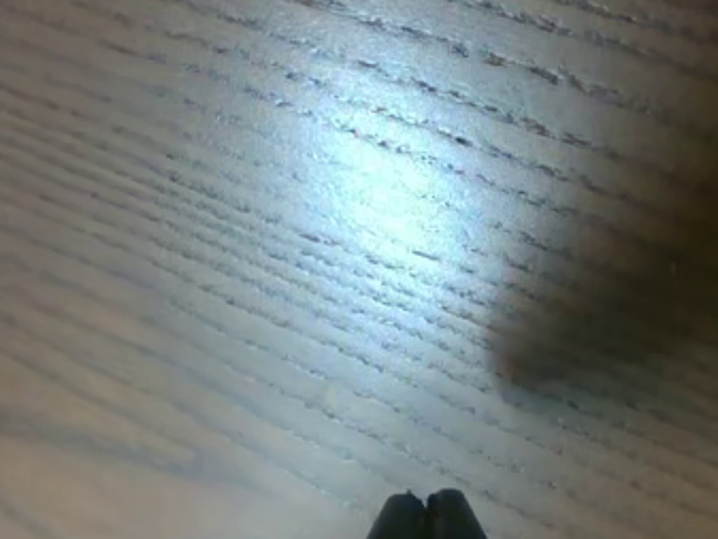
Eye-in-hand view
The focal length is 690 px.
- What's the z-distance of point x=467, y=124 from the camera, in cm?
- 8.5 cm.
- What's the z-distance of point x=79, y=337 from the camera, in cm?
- 13.9 cm.
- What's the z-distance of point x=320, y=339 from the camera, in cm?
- 11.4 cm.
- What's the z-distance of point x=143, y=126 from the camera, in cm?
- 10.5 cm.
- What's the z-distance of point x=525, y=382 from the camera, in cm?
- 10.2 cm.
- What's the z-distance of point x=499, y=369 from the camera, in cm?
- 10.3 cm.
